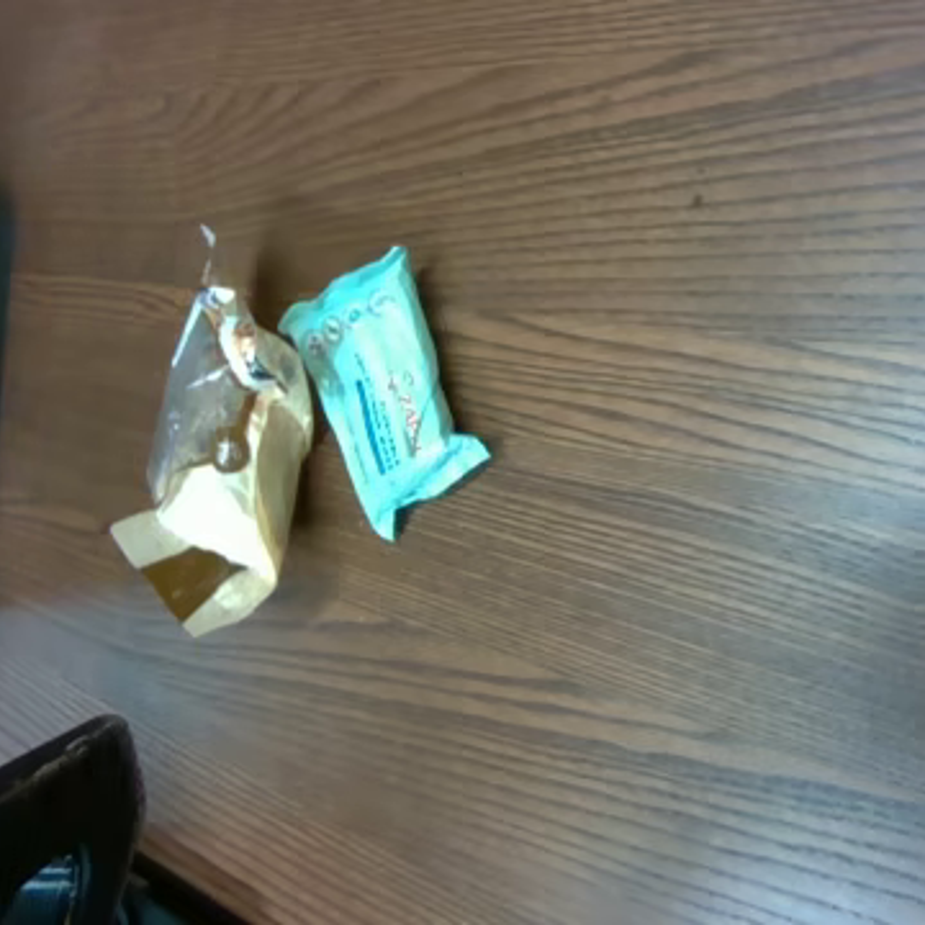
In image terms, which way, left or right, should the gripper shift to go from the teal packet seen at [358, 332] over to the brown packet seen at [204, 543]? Left
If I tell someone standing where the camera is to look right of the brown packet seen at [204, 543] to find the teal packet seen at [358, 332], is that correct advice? Yes
